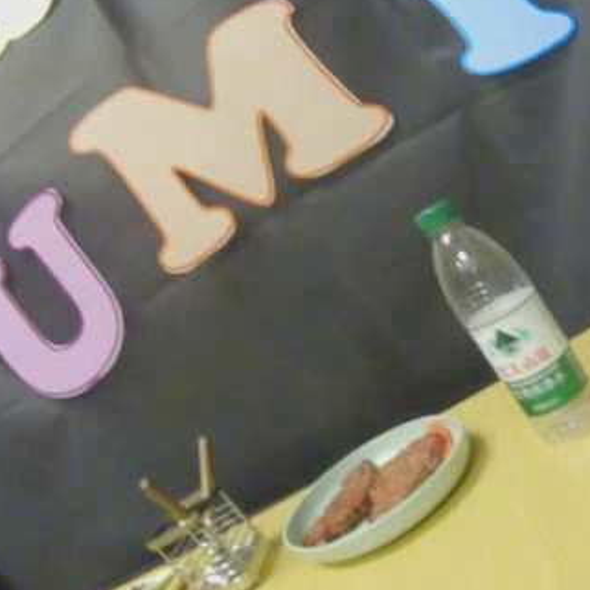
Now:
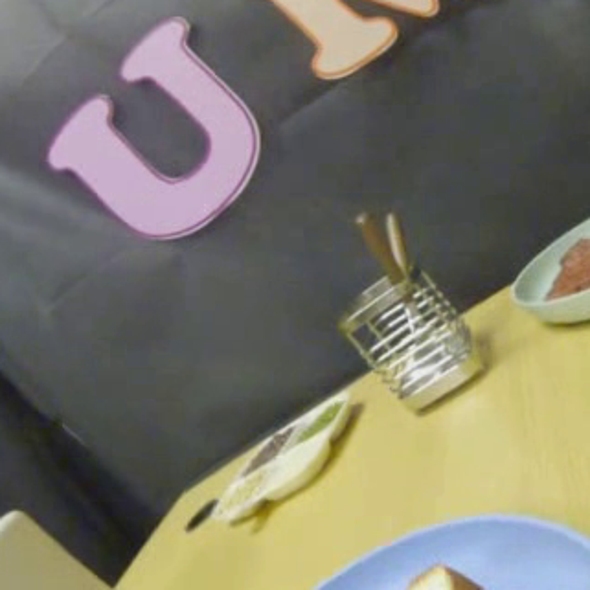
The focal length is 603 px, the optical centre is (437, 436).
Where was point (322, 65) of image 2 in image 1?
[168, 259]
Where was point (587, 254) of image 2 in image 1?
[359, 481]
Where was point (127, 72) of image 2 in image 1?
[13, 238]
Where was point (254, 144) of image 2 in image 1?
[118, 324]
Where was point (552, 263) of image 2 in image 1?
[333, 485]
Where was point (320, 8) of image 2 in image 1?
[167, 195]
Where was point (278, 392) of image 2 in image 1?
[147, 538]
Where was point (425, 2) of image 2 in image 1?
[262, 189]
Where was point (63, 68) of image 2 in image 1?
out of view
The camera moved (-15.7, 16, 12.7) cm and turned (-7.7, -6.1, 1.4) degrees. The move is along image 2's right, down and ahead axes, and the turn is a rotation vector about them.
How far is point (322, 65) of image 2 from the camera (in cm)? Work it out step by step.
Same point in image 1: (168, 259)
Lens distortion: too large to triangulate
Estimated depth ≈ 64.9 cm
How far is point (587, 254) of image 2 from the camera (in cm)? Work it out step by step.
Same point in image 1: (359, 481)
Lens distortion: too large to triangulate
Estimated depth ≈ 53.8 cm
